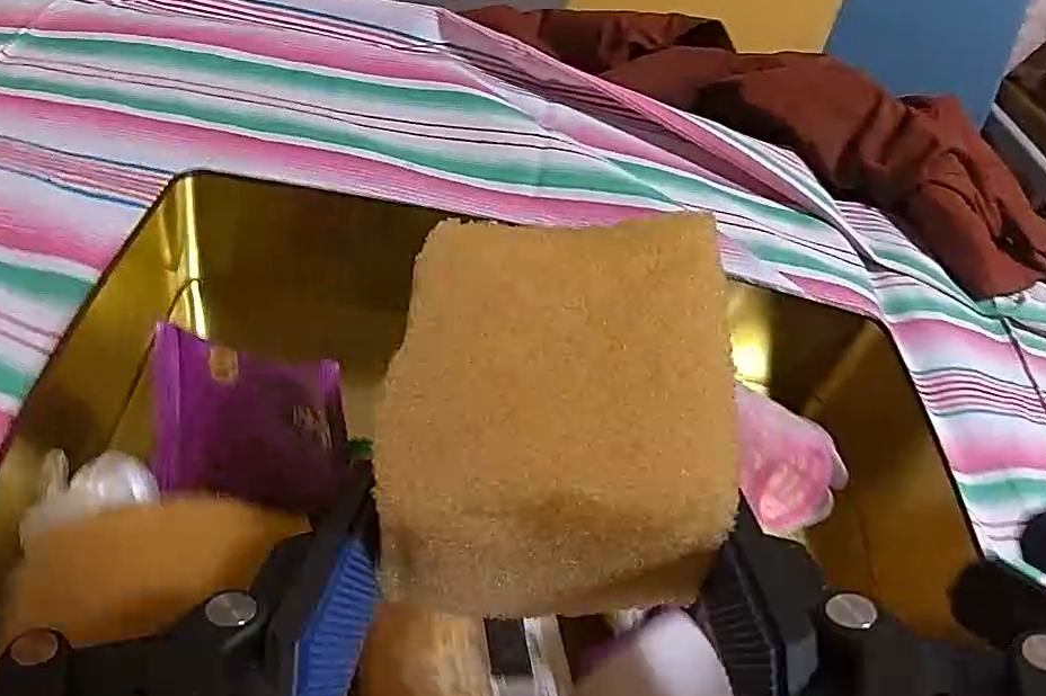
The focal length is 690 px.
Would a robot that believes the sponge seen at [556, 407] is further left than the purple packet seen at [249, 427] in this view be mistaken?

yes

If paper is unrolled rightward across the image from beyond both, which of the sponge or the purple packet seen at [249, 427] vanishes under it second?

the sponge

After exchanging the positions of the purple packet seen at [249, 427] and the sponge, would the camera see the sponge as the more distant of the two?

yes

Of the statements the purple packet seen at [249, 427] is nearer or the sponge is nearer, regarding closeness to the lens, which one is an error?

the purple packet is nearer

